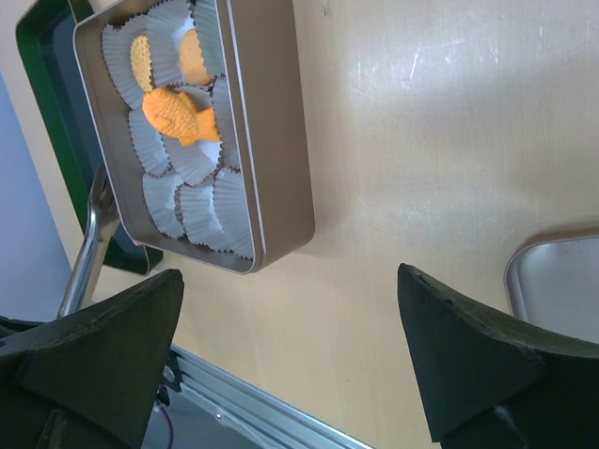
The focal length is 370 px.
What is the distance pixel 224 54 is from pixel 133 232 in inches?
8.45

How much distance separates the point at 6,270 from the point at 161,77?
60.5 centimetres

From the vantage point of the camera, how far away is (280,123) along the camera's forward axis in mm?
229

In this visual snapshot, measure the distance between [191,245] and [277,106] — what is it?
154mm

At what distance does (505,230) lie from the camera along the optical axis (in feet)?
0.618

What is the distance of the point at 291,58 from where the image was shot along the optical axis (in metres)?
0.229

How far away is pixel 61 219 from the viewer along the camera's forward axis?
0.643 meters

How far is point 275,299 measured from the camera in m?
0.330

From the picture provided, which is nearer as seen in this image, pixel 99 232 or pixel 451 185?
pixel 451 185

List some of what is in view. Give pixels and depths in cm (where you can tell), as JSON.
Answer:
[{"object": "orange fish cookie", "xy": [179, 116], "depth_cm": 28.1}, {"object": "tin", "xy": [273, 140], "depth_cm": 22.6}, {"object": "round orange cookie", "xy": [194, 57]}]

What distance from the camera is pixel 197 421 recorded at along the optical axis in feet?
1.753

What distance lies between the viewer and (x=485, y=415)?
0.254 feet

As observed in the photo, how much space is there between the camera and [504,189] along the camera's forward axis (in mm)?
182

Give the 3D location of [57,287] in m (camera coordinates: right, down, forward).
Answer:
(-0.484, 0.127, 0.739)

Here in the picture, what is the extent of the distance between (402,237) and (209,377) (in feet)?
1.156

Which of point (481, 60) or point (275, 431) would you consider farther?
point (275, 431)

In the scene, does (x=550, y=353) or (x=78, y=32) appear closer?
(x=550, y=353)

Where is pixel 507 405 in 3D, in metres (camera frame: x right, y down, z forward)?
(0.039, 0.034, 0.069)
